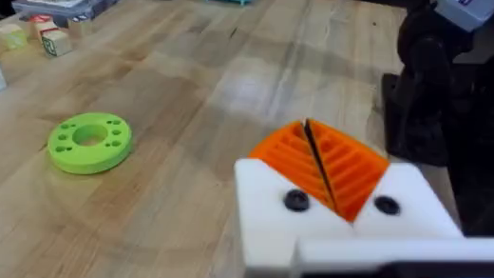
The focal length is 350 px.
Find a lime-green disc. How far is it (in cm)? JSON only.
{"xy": [89, 140], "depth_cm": 40.3}
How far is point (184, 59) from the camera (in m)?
0.582
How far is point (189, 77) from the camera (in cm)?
53.6
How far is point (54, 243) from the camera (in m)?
0.303
